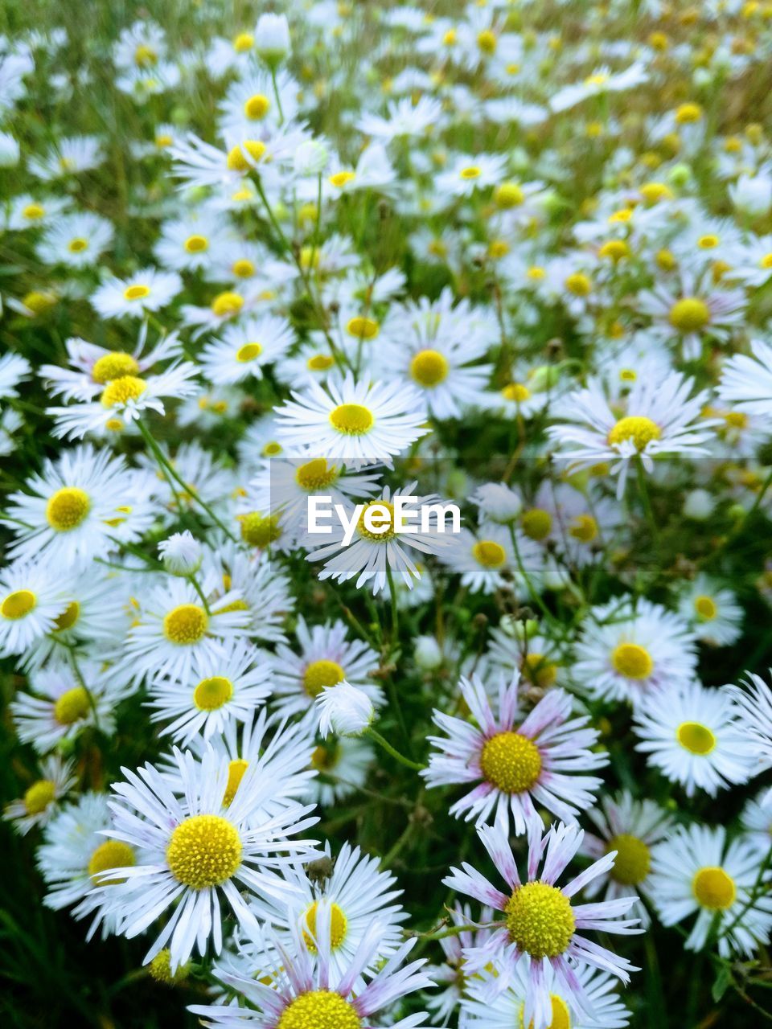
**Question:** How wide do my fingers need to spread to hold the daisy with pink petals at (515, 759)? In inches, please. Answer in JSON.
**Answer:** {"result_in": 0.8}

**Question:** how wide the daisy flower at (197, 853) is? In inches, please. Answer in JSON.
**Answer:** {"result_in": 0.9}

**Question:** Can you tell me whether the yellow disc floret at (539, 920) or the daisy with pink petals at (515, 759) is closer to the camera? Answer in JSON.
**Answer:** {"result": "yellow disc floret"}

